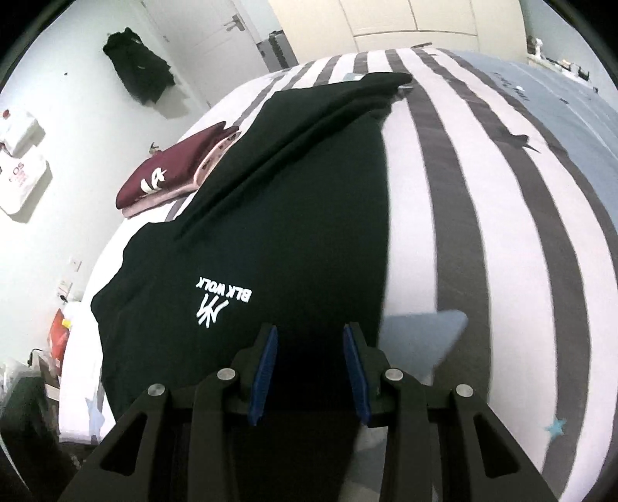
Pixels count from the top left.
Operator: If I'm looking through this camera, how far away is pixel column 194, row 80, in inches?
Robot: 65.4
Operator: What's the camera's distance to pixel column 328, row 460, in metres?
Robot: 0.115
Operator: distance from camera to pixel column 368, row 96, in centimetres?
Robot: 29.7
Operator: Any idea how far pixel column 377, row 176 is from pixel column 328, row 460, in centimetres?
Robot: 24.6
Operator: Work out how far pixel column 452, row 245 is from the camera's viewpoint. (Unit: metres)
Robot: 0.166
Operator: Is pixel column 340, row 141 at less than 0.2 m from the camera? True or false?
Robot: False.
